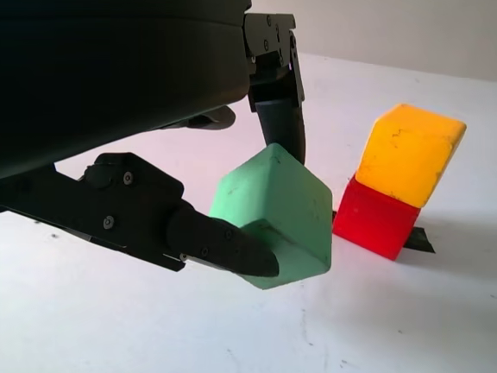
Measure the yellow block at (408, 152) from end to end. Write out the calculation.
True span ≈ 6.0 cm
Edge pixels: (390, 195), (426, 111)
Span in the image = √((426 − 390)² + (195 − 111)²) = 91 px
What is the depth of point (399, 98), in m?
0.475
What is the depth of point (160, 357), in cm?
17.4
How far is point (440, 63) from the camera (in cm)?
59.2
